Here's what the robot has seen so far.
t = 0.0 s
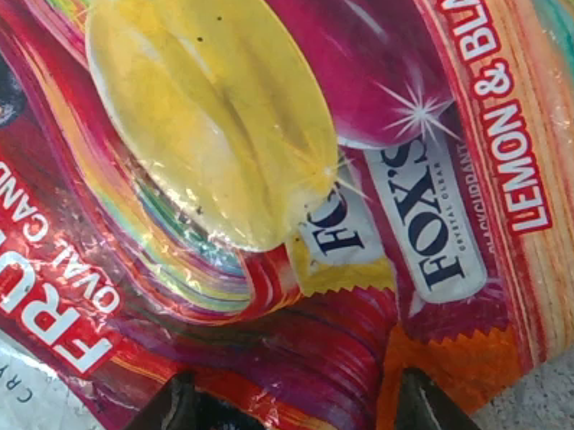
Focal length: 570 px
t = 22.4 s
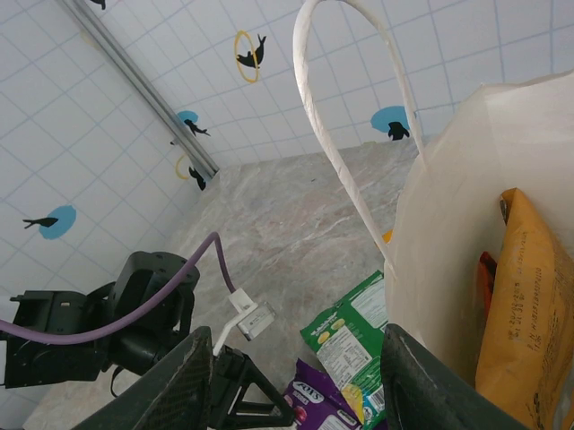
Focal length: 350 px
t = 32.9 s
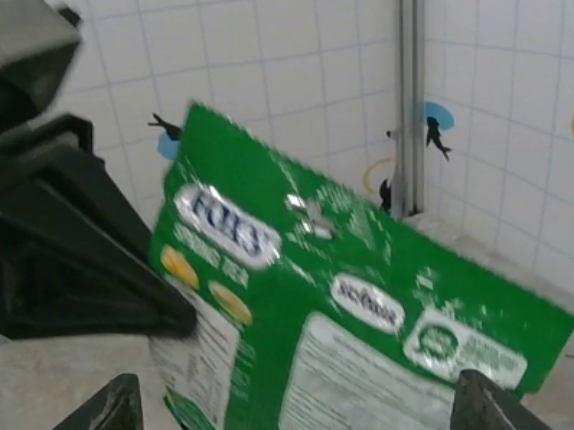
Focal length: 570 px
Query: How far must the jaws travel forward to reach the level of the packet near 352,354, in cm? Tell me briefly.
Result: Approx. 5.8 cm.
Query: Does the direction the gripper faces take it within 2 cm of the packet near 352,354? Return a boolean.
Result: False
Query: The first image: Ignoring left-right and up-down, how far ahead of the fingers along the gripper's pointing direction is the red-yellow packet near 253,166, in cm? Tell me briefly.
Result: Something like 0.9 cm.
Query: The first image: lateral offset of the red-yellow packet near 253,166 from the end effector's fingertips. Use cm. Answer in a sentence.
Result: It comes to 0.7 cm left.
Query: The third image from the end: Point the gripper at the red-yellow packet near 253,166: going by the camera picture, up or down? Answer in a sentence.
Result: Camera frame says up.
